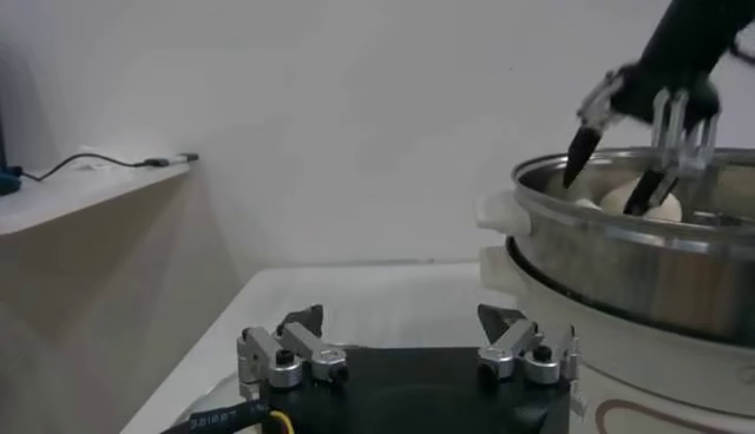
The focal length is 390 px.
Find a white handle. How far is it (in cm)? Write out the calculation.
Location: (501, 216)
Endpoints: (476, 212), (526, 212)
Apparent size = 526 - 476 = 50 px
Physical size ≈ 4.4 cm
Distance from the camera = focal length × physical size / apparent size = 390 × 4.4 / 50 = 34.3 cm
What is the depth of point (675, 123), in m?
0.280
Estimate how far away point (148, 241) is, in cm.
74.8
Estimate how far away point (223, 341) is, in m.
0.523
